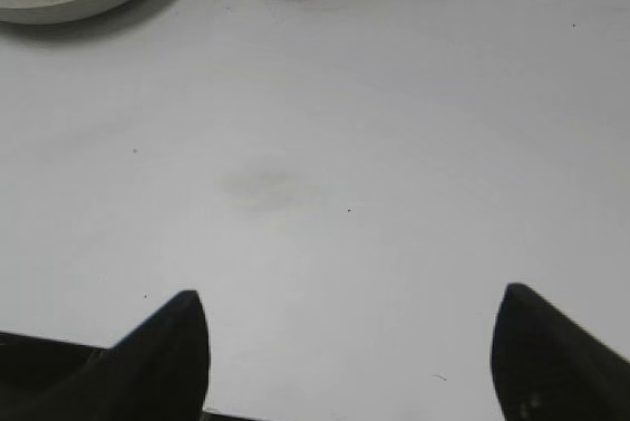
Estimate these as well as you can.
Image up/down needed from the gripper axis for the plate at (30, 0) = Up
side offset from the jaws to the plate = 0.214 m to the left
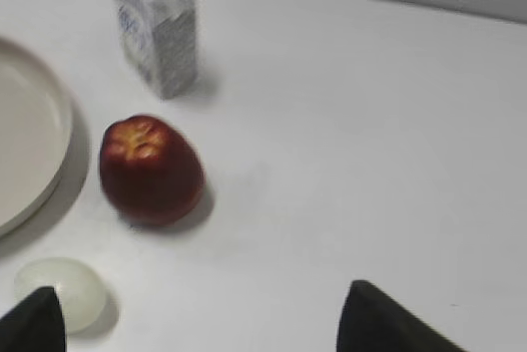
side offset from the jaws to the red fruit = 0.026 m to the left
